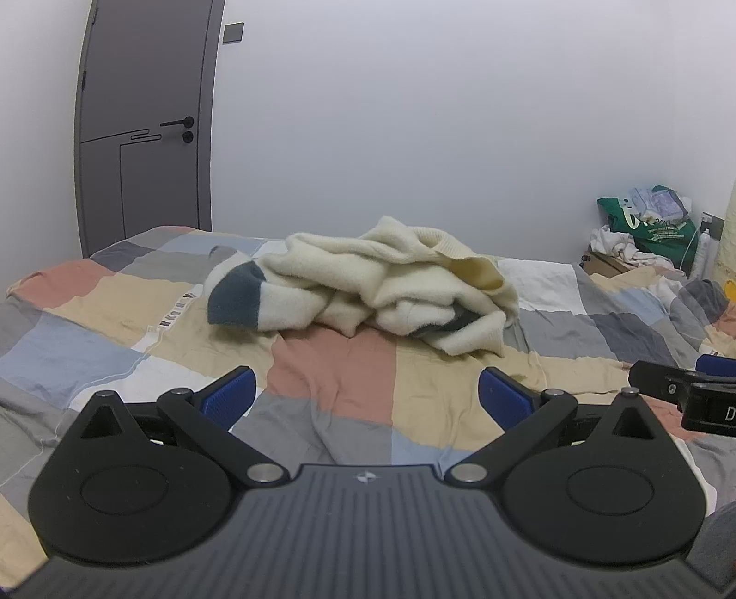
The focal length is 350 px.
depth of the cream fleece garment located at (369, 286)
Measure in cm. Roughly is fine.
53 centimeters.

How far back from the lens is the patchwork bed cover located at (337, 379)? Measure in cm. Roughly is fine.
44 centimeters.

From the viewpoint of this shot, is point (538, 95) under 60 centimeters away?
No.

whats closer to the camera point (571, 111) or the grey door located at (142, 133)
Point (571, 111).

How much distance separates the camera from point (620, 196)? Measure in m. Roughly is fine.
1.14 meters.

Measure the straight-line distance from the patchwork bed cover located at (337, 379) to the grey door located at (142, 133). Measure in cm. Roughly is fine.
167 centimeters.

